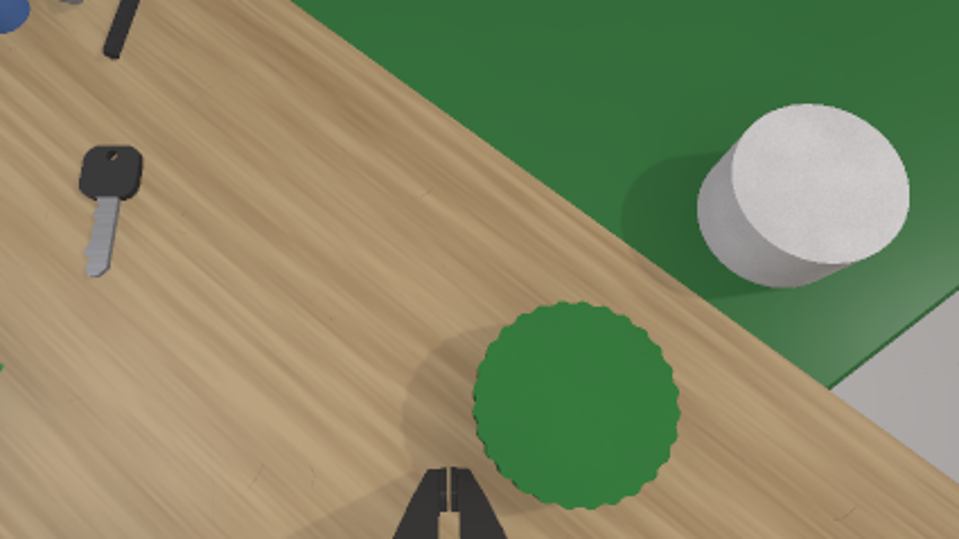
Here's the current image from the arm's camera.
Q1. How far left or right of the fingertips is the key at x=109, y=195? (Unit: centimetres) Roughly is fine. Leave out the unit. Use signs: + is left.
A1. +12

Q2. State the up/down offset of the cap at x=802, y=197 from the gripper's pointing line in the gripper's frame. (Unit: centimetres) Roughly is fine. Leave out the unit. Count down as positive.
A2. -9

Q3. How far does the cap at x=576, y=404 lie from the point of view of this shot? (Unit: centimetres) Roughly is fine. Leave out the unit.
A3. 16

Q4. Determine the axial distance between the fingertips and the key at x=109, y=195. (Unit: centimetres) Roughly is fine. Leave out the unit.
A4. 5

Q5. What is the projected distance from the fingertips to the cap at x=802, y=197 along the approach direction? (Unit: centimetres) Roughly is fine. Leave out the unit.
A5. 1

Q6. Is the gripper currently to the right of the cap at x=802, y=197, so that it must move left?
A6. No

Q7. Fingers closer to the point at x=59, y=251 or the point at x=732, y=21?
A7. point at x=59, y=251

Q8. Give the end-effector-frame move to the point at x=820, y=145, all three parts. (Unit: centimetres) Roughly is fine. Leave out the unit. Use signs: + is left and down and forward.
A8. -12, -10, +2

